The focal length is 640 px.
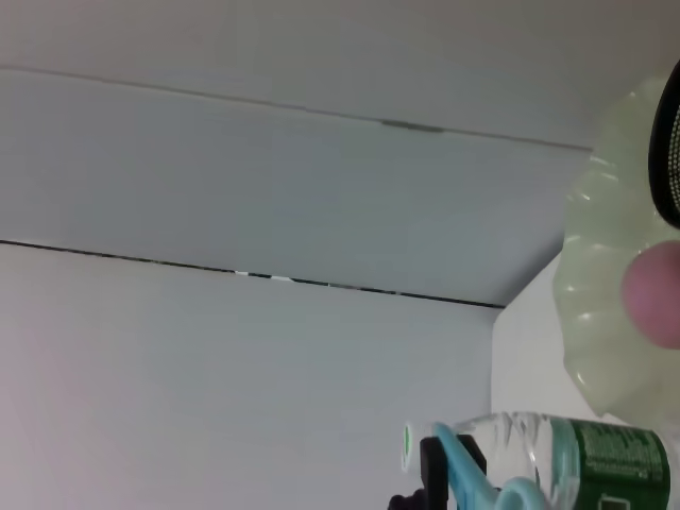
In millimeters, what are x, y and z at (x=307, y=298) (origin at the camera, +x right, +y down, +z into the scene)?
(-53, 56, 861)

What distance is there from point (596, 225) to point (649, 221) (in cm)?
3.6

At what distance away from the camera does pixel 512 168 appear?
54.8 cm

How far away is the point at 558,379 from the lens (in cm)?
62.7

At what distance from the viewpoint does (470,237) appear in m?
0.686

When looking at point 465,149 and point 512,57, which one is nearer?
point 512,57

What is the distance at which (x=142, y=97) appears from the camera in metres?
0.505

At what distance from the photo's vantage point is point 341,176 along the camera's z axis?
23.27 inches

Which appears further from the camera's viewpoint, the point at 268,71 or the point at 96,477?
the point at 96,477

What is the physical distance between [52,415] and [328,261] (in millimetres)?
377

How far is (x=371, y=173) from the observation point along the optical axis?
1.907 feet

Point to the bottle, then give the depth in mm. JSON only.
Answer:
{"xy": [580, 457], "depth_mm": 369}

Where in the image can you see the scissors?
[469, 483]

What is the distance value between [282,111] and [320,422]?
442 millimetres

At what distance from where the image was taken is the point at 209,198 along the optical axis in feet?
2.174

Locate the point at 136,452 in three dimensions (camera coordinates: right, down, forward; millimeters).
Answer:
(-250, 232, 771)

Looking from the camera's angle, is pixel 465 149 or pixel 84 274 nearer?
pixel 465 149

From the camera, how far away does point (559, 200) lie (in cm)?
59.1

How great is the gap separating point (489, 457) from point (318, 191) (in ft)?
1.064
